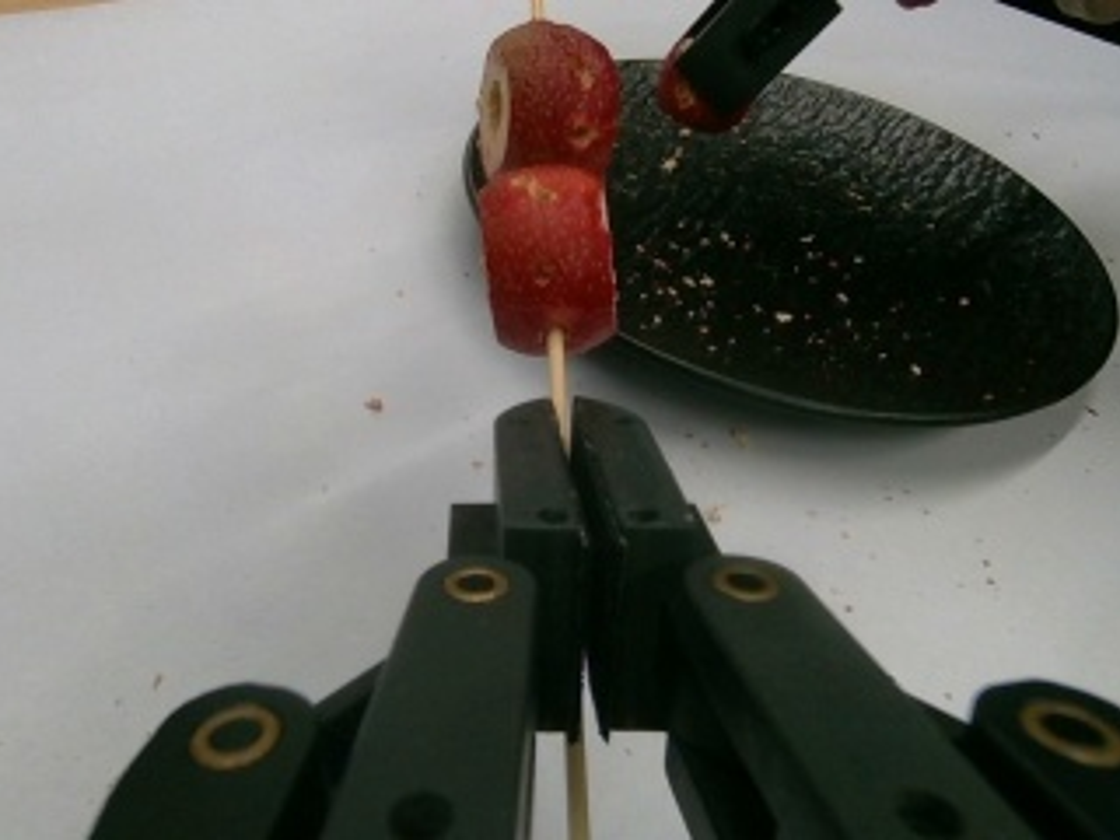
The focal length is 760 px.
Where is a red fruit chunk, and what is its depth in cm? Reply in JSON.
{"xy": [540, 204], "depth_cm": 10.2}
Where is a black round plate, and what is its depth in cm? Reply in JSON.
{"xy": [855, 274], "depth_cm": 24.7}
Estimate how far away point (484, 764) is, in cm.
5.1
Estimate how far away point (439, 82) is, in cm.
33.6
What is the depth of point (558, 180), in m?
0.105
